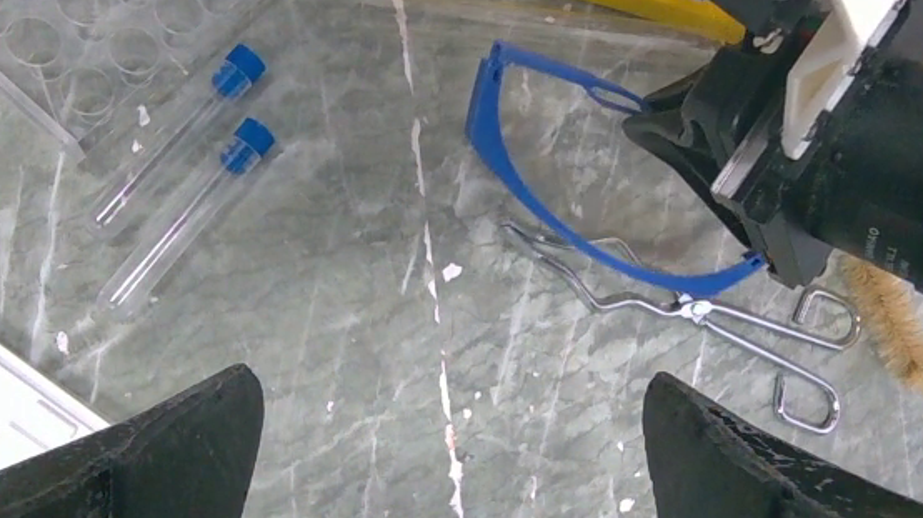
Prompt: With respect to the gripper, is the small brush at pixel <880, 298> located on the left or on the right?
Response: right

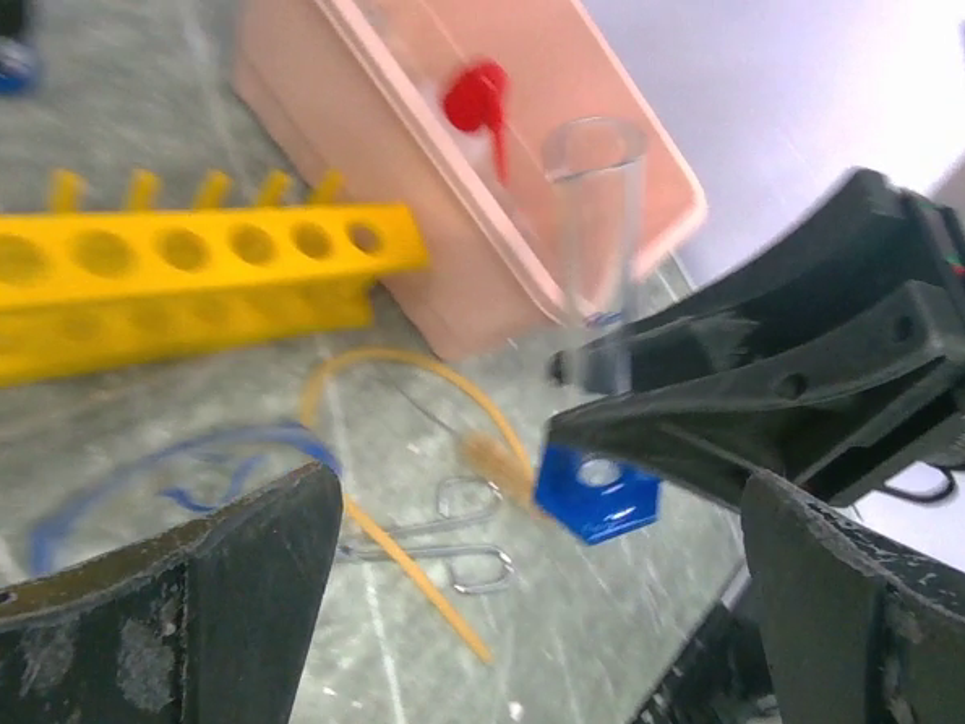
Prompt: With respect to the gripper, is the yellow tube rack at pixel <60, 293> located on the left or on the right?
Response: left

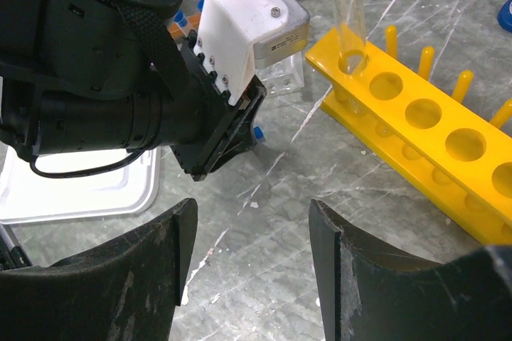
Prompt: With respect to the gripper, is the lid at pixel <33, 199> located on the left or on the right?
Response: left

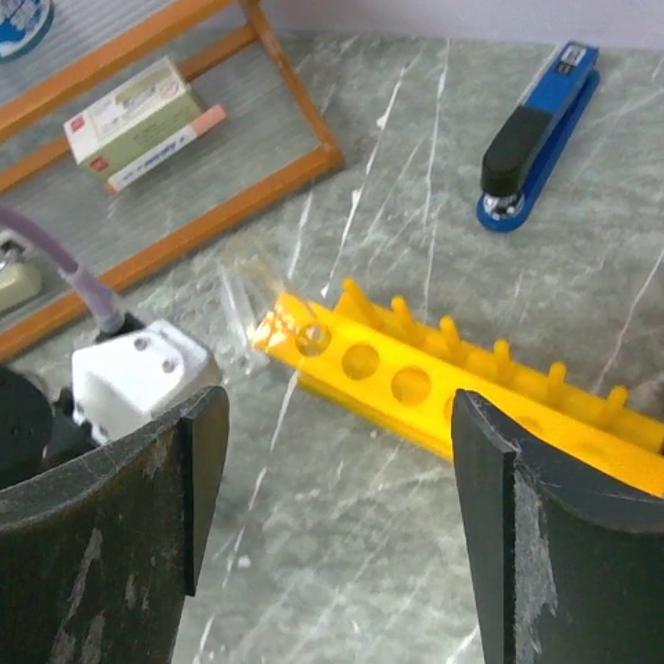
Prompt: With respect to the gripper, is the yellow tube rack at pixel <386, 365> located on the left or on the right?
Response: right

